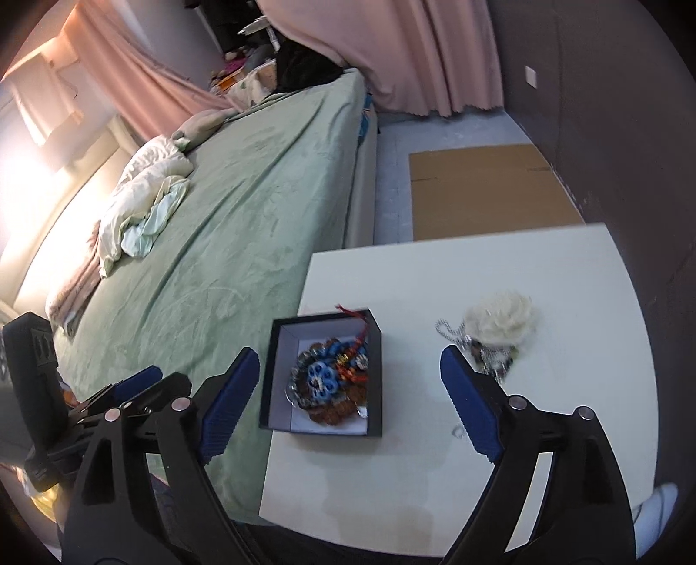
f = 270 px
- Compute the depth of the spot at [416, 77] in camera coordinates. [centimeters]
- 115.2 cm
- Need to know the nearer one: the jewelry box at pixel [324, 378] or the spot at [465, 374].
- the spot at [465, 374]
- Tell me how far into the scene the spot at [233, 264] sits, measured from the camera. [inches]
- 18.0 in
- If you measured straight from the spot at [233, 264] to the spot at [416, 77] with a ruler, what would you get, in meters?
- 1.432 m
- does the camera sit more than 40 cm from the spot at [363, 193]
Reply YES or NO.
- YES
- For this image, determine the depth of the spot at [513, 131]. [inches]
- 43.8 in
